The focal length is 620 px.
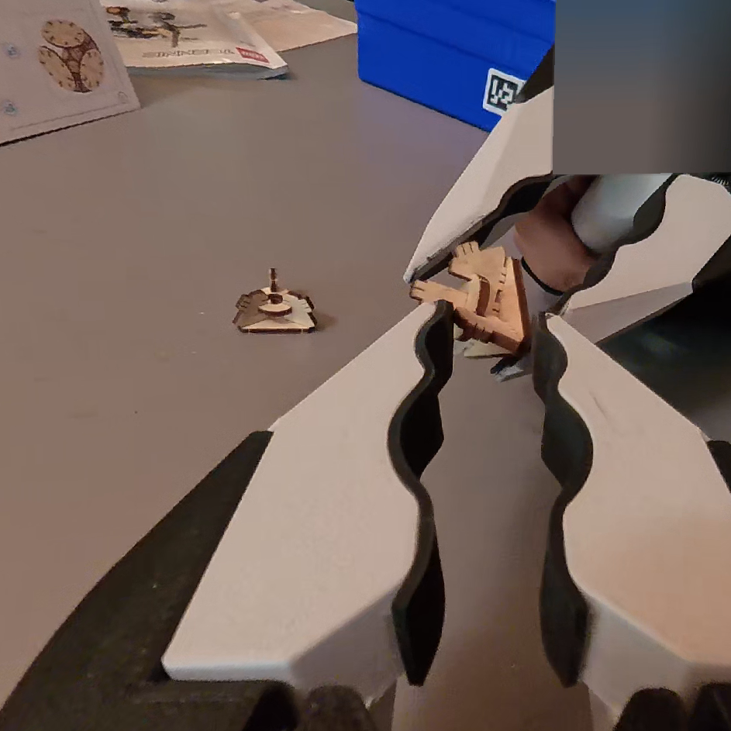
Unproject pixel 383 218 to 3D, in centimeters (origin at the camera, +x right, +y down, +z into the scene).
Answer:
(1.5, -8.3, 35.9)

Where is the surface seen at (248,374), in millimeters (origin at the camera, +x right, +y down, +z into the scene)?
(-40, 4, 257)

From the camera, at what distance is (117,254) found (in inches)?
12.16

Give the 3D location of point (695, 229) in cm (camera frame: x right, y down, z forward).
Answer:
(9.9, -4.1, 16.9)

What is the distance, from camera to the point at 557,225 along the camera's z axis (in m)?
0.237

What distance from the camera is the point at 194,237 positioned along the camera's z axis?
0.325 m

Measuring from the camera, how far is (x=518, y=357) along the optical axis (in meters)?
0.150

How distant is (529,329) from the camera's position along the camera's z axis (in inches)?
5.73

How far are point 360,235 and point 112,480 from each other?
0.595 ft

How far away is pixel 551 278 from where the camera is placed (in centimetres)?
24.4

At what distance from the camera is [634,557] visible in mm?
69

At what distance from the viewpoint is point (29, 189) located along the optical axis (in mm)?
341

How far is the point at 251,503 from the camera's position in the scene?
87 millimetres
